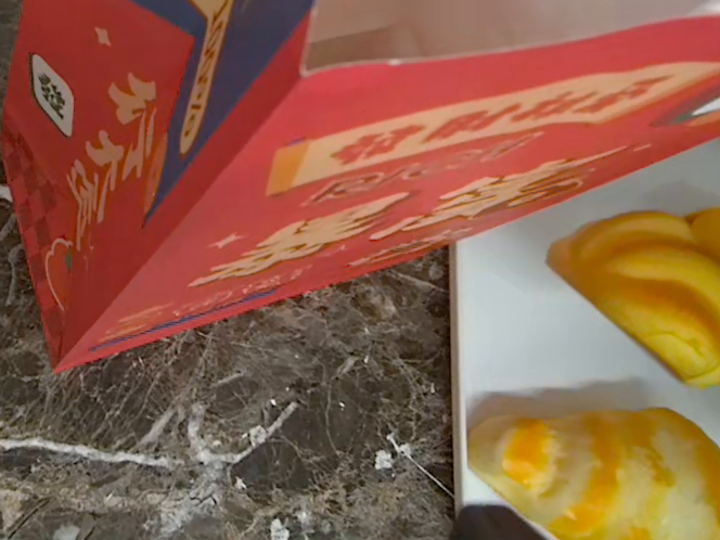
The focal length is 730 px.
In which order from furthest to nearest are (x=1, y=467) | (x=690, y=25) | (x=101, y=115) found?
(x=1, y=467) > (x=101, y=115) > (x=690, y=25)

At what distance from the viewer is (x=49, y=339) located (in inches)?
12.42

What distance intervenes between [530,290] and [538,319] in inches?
0.57

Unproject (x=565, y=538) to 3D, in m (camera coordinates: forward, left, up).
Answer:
(0.415, -0.083, -0.110)

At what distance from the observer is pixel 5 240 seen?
0.317m

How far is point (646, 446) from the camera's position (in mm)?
421

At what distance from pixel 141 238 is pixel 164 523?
0.656 ft

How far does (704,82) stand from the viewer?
195mm

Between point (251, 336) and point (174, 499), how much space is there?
0.079 metres

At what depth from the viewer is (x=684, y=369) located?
436 mm

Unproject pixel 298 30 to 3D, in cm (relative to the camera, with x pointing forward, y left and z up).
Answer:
(10.2, 0.8, 3.1)

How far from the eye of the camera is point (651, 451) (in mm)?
420

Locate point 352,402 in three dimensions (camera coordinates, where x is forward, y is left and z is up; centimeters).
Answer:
(39.6, 0.9, -5.9)

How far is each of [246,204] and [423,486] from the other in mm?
281

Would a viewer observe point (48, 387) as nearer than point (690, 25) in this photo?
No

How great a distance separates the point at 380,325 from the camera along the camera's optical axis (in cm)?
41.1

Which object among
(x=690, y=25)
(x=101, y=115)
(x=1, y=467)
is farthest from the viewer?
(x=1, y=467)

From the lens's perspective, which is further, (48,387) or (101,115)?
(48,387)

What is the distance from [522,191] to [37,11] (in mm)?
170

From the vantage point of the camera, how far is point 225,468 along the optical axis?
35.6 cm

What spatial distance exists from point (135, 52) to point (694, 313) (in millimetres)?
341

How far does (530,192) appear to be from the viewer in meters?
0.298
